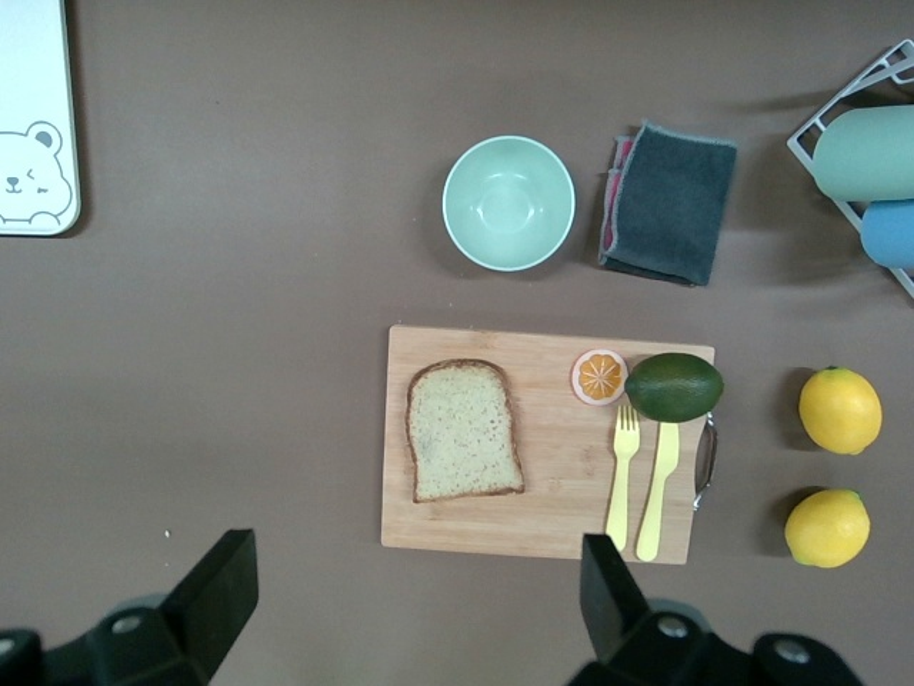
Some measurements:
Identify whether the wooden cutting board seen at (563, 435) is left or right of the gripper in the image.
Right
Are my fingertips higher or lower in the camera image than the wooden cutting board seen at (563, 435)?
Lower
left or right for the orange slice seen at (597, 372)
Right
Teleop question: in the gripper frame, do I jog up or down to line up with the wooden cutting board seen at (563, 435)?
Down
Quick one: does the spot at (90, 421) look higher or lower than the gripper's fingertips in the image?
Higher
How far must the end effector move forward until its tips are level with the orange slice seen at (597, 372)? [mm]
About 394 mm
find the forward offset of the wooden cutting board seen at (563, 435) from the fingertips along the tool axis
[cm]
About 40.0 cm
